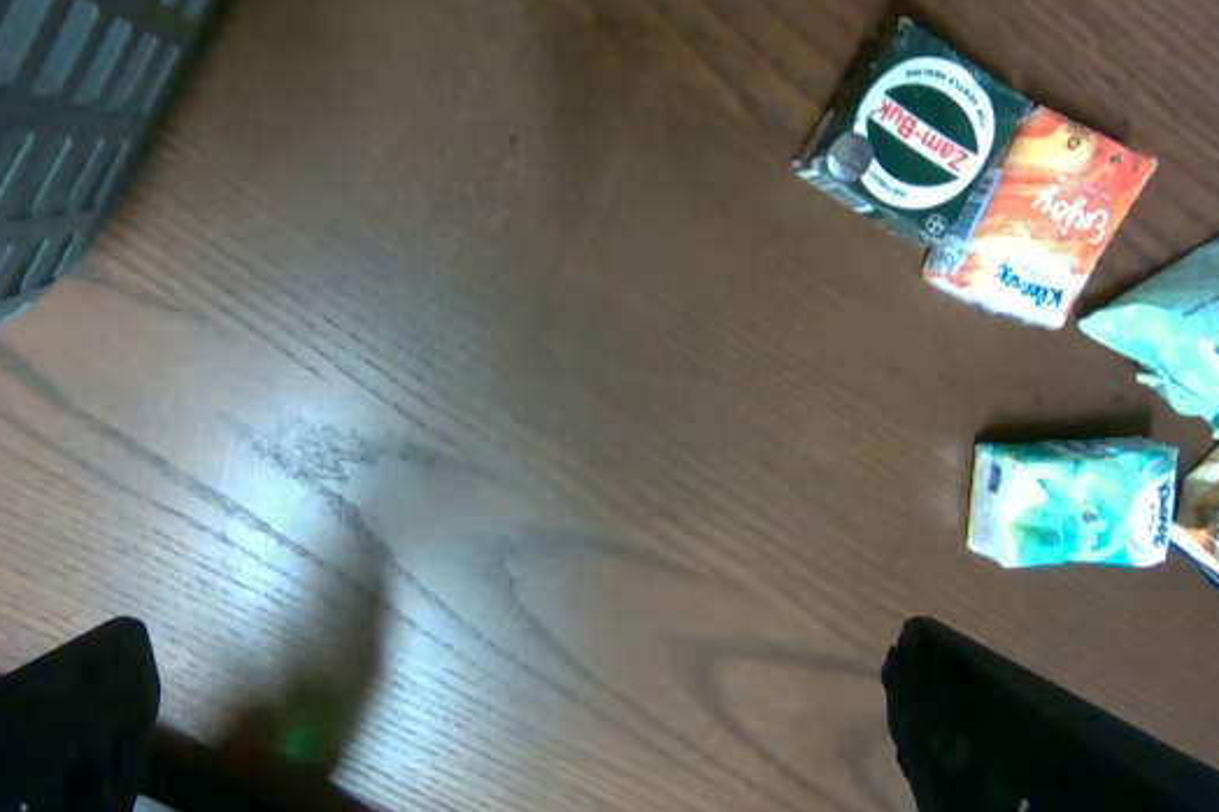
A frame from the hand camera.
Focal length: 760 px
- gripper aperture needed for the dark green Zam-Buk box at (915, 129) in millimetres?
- about 65 mm
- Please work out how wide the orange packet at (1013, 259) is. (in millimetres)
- about 54 mm
